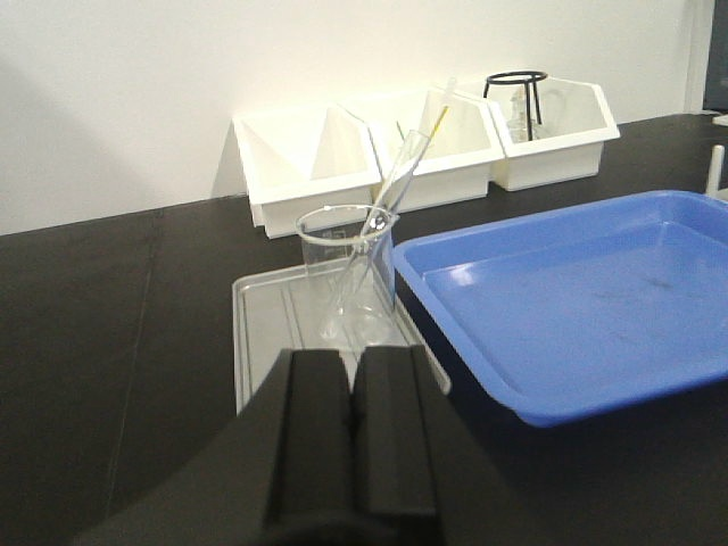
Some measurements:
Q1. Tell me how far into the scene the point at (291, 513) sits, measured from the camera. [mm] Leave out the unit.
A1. 71

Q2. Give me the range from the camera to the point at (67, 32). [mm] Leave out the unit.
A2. 715

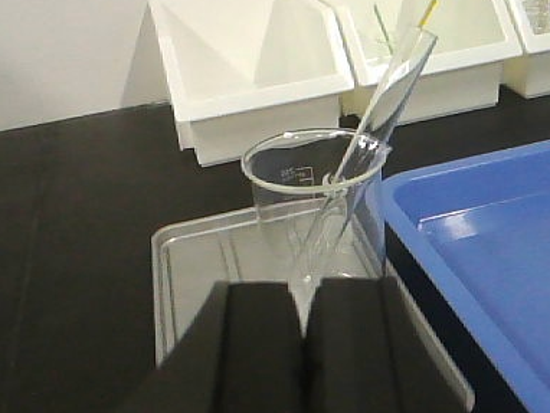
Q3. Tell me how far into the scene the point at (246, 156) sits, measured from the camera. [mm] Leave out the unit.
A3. 378

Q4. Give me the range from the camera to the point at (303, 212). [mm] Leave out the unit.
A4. 349

